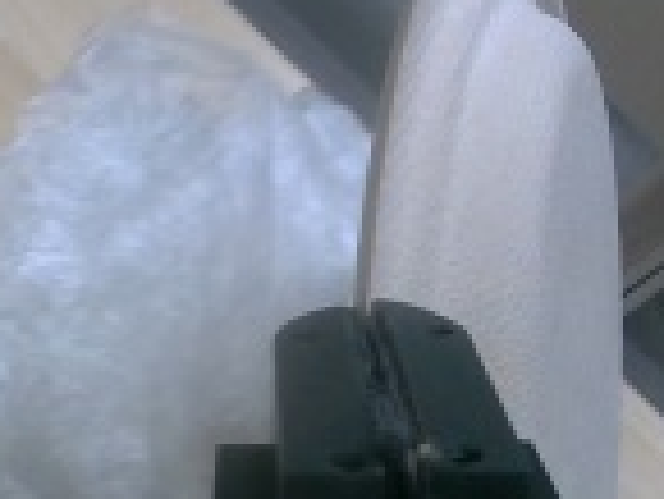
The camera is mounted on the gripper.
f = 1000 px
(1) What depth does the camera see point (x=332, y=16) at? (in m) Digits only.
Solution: 1.75
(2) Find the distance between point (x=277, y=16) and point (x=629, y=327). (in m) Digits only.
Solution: 0.79
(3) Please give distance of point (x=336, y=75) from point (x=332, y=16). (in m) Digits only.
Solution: 0.17
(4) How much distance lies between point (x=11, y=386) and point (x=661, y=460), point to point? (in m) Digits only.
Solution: 0.29
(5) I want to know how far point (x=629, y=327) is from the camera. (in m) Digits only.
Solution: 1.71
